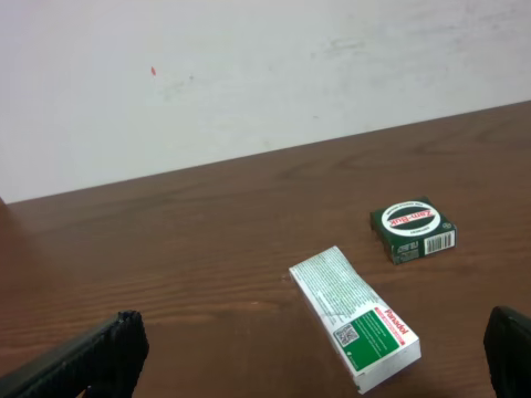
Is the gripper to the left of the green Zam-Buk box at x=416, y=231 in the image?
yes
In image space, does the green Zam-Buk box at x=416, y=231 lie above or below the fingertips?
above
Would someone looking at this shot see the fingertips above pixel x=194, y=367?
yes
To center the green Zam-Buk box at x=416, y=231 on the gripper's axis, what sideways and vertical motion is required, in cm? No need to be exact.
10 right, 10 down
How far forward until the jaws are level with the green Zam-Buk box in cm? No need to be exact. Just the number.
22
